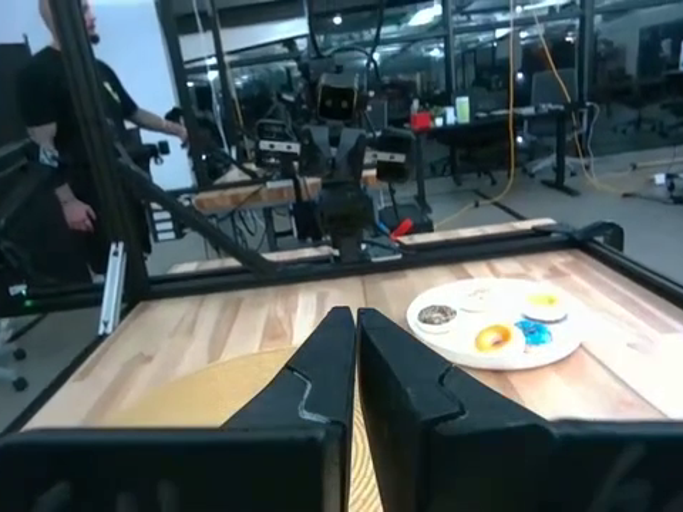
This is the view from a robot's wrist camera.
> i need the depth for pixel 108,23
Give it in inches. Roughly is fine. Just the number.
117
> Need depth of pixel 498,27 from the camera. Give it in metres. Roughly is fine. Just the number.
4.49
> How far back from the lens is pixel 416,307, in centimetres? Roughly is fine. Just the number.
58
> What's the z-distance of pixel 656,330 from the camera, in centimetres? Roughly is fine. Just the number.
51
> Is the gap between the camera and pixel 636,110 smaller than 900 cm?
Yes.
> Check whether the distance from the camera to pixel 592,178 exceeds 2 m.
Yes.
